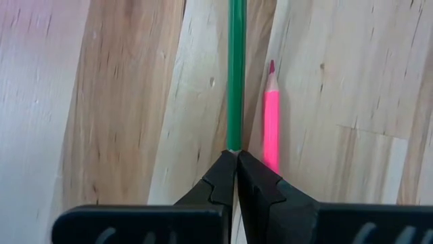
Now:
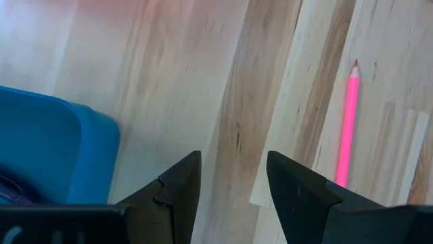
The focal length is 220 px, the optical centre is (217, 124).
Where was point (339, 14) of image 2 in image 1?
out of view
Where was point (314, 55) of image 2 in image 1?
[220, 57]
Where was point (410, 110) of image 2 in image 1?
[379, 137]
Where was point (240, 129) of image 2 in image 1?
[99, 194]
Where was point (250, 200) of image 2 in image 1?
out of view
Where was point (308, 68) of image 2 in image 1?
[211, 81]
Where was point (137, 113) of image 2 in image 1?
out of view
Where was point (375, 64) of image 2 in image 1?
[321, 65]
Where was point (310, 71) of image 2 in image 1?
[215, 85]
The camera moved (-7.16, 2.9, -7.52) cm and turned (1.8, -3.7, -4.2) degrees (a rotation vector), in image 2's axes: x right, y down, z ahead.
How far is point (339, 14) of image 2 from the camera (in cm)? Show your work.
In image 1: out of view, so can't triangulate
Depth ≈ 18.6 cm
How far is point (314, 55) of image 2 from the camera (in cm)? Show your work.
In image 1: (220, 57)
Lens distortion: small
Corrected for the turn = (220, 57) rotated by (-1.8, 3.7, 4.2) degrees = (239, 65)
Disparity in x = 239 − 314 = -75 px
Pixels from centre = 239 − 217 = 22 px
Depth = (focal length × move right − pixels from centre × move ahead) / disparity = (220 × (-7.16) − 22 × (-7.52)) / (-75) = (-1575.2 − (-165.44)) / (-75) = -1409.76 / (-75) = 18.8 cm
